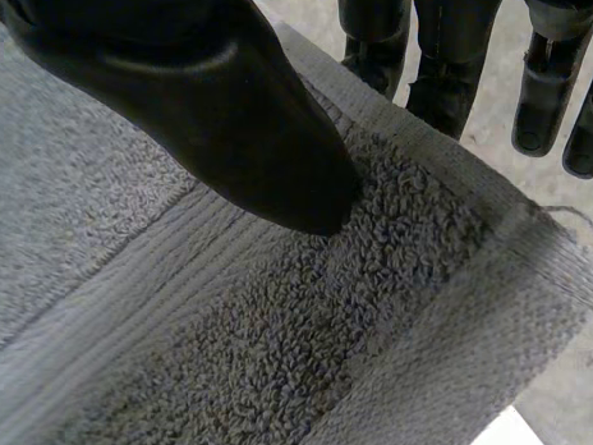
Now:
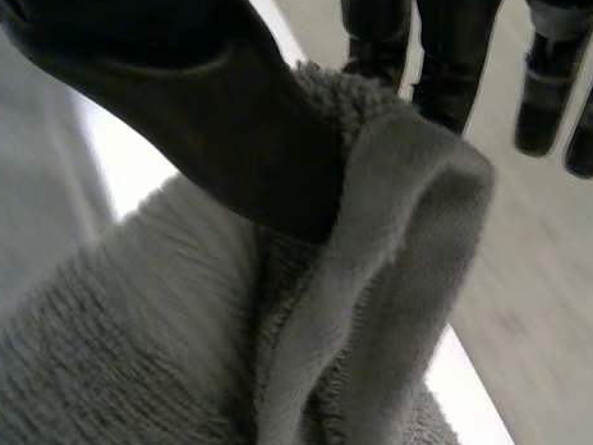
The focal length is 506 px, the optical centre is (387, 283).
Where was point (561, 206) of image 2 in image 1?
[486, 115]
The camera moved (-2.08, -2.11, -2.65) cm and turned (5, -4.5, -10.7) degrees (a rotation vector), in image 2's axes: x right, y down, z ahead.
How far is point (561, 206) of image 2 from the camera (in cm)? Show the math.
Same point in image 1: (486, 115)
Lens distortion: small
With the camera's turn undone = (486, 115) rotated by (-5, 4.5, 10.7) degrees = (551, 184)
Disparity in y = 184 - 206 = -22 px
Pixels from centre = 184 - 283 = -99 px
Depth = (focal length * move down - pixels from centre * move ahead) / disparity = (506 * (-2.11) - (-99) * (-2.65)) / (-22) = (-1067.66 - 262.35) / (-22) = -1330.01 / (-22) = 60.5 cm
